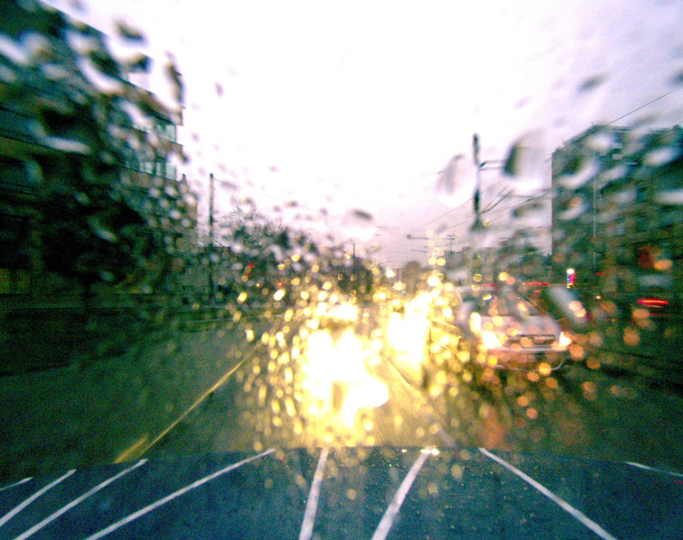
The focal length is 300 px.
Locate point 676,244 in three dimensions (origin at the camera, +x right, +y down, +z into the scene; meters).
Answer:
(34.95, -2.50, 33.93)

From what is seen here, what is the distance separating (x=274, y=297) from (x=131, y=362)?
143 feet

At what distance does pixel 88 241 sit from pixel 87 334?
687 centimetres

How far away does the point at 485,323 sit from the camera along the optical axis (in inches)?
234

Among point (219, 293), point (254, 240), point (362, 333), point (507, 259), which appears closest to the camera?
point (507, 259)

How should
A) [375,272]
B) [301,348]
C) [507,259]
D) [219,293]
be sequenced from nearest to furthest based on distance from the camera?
[301,348]
[507,259]
[219,293]
[375,272]

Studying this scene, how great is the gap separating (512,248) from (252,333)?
10009 millimetres

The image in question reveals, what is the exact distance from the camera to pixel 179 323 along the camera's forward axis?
50.3 ft

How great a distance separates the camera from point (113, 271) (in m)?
16.4

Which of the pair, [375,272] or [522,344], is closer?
[522,344]

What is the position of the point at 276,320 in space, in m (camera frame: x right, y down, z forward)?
(-3.90, 3.05, 17.84)

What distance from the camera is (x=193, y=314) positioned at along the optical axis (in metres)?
20.3

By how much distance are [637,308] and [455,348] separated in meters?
29.4

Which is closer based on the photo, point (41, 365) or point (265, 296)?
point (41, 365)

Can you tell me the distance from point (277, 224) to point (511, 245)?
61.6 ft

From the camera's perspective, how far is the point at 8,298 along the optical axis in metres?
19.0

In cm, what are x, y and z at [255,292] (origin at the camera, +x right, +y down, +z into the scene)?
(-1505, 403, 5210)

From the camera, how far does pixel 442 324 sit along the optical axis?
6.82 m

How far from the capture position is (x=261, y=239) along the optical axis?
25898mm

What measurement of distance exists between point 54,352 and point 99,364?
8.64 feet

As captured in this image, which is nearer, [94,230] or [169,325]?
[169,325]

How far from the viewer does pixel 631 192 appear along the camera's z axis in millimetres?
38995

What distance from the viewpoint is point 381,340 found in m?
10.3
